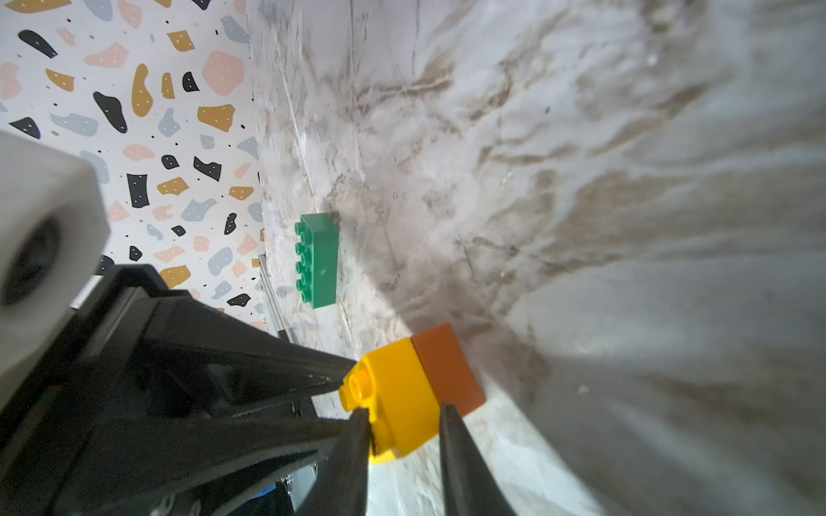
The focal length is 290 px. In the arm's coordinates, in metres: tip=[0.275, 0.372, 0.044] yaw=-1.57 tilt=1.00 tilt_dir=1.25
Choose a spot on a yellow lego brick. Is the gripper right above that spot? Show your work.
Yellow lego brick: pixel (385, 385)
Where the gripper would land: (408, 421)
Error right in the image ≈ -0.007 m
Error up in the image ≈ 0.009 m
Image right, in the arm's axes = (cos(yaw), sin(yaw)) = (cos(-1.57), sin(-1.57)) = (0.001, -1.000)
Image up, in the arm's axes = (-sin(yaw), cos(yaw)) = (1.000, 0.001)
Move = error right × image right + error up × image up = -0.007 × (0.001, -1.000) + 0.009 × (1.000, 0.001) = (0.009, 0.007) m
New position = tip + move = (0.275, 0.372) + (0.009, 0.007) = (0.284, 0.379) m
Length of the move = √(0.009² + 0.007²) = 0.011 m
Lined up (within 0.02 m)? 0.011 < 0.02, so yes
